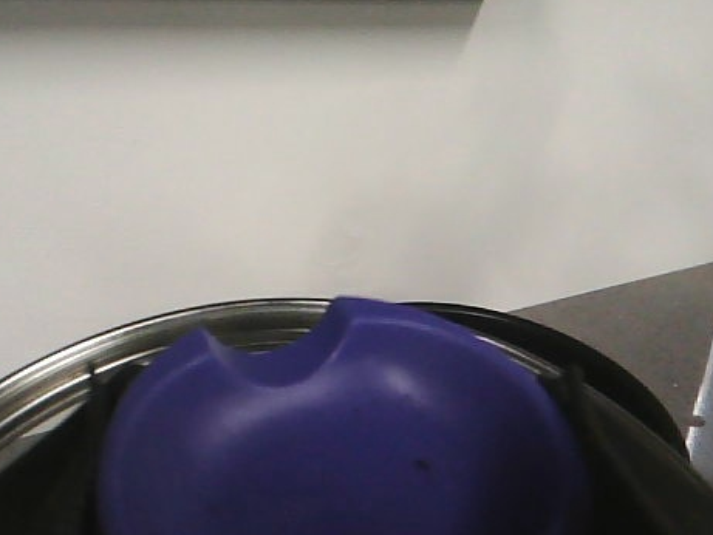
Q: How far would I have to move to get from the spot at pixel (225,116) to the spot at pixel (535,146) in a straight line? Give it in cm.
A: About 27.1 centimeters apart.
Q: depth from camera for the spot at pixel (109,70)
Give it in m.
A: The spot at pixel (109,70) sits about 0.438 meters away.
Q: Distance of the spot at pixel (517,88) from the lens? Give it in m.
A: Close to 0.592 meters.
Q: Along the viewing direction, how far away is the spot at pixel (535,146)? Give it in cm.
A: I'd say 62.4 centimeters.
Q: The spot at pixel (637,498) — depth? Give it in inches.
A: About 3.1 inches from the camera.
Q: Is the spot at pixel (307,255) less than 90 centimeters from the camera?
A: yes
